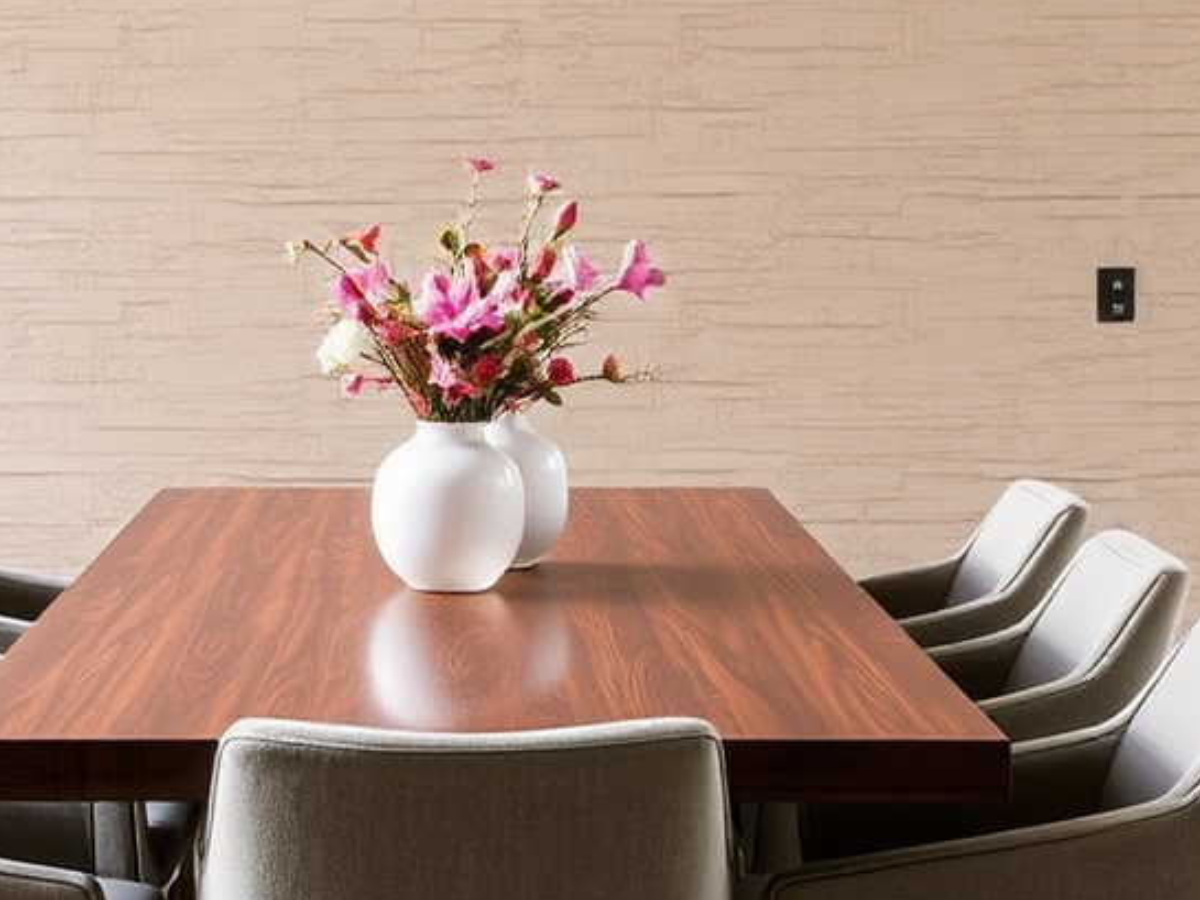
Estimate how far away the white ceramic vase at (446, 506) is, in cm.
342.4
